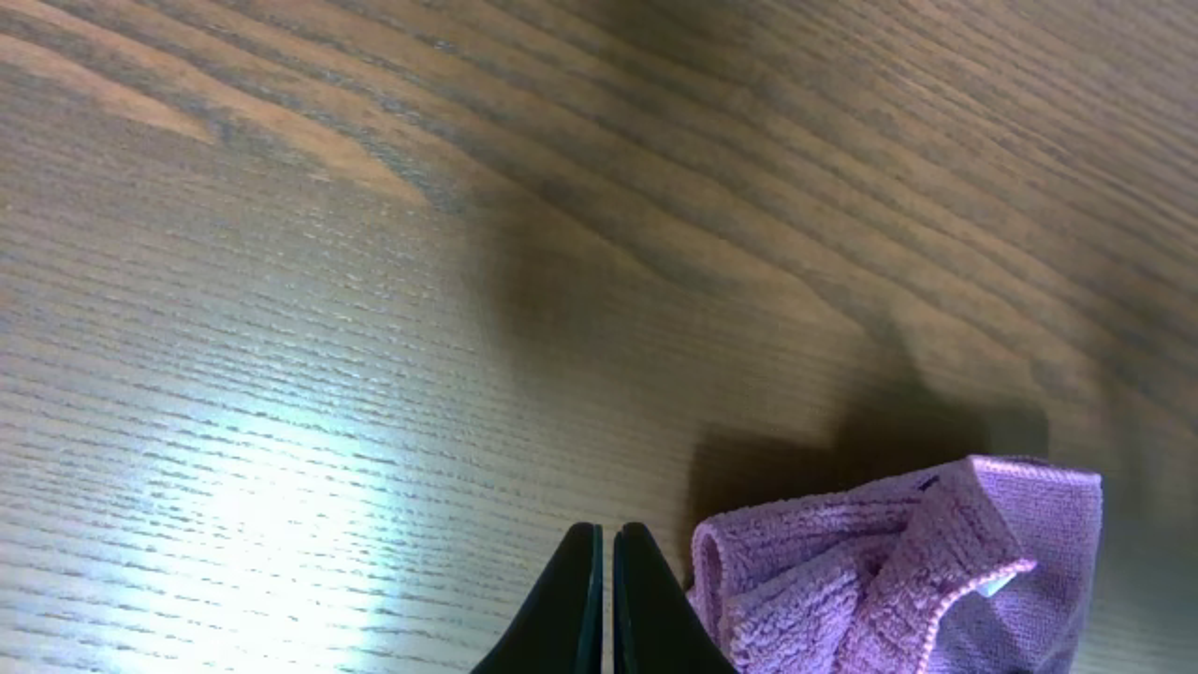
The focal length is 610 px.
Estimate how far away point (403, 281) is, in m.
0.184
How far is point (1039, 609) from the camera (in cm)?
20.6
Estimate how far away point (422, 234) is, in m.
0.184
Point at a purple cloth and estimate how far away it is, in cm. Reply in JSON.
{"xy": [847, 579], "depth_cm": 16.9}
